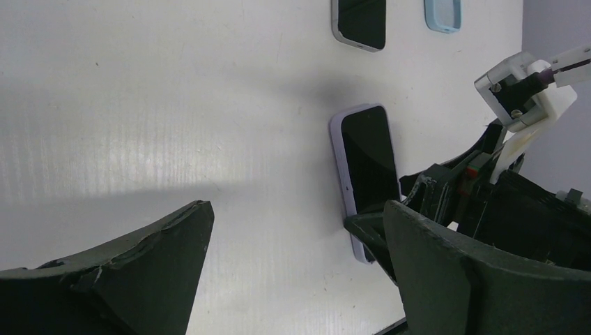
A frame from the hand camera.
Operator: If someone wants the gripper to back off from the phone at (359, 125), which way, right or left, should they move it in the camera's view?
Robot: Left
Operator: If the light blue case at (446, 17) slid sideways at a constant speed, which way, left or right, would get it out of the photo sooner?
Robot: Right
